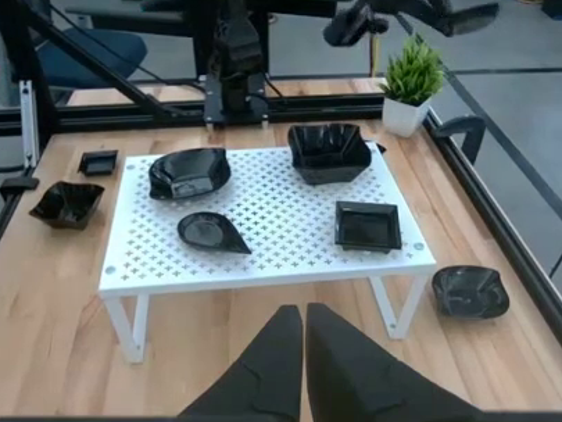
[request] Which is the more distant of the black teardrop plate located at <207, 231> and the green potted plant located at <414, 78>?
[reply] the green potted plant
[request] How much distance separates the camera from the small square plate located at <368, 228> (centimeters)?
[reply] ~44.4 centimeters
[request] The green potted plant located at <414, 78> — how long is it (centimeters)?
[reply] ~15.2 centimeters
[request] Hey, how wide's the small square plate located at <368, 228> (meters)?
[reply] ~0.061 meters
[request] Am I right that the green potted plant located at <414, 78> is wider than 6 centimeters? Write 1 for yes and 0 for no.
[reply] 1
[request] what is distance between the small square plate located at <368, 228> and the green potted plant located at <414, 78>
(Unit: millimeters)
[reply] ~440 millimeters
